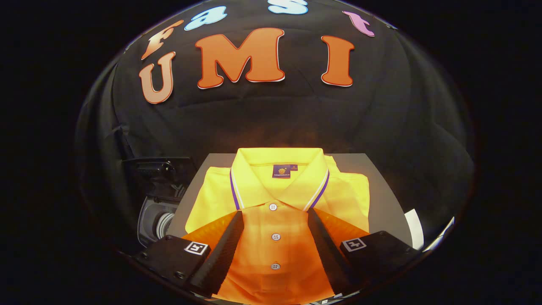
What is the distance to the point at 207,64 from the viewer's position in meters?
0.412

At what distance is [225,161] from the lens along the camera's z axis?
306 mm

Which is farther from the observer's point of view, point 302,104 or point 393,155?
point 393,155

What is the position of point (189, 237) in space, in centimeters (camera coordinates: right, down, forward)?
(-6.8, 7.2, 7.7)

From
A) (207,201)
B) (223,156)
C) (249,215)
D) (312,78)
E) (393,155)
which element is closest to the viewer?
(249,215)

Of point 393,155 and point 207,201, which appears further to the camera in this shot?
point 393,155

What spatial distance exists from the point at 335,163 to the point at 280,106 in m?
0.422

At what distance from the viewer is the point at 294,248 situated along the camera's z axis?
4.57 inches

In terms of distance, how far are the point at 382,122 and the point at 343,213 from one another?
30.35 inches

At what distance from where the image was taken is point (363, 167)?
0.259 m

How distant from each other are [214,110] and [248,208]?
57.9 cm

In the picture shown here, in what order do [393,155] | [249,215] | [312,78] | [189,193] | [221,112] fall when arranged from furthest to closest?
[393,155], [221,112], [312,78], [189,193], [249,215]

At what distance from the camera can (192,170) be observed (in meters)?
0.368

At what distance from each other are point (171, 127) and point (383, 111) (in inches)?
47.62

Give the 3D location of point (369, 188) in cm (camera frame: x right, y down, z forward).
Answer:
(17.5, 6.5, 20.9)

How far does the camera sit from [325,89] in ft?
1.688

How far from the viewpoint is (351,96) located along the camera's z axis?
0.530 metres

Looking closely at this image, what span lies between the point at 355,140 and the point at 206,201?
0.788 metres

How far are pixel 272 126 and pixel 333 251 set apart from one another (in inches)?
24.42

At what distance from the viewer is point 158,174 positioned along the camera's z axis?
13.45 inches

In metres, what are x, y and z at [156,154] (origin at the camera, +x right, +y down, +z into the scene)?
(-0.875, -0.028, 0.749)

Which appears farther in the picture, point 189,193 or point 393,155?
point 393,155

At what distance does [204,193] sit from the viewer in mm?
207
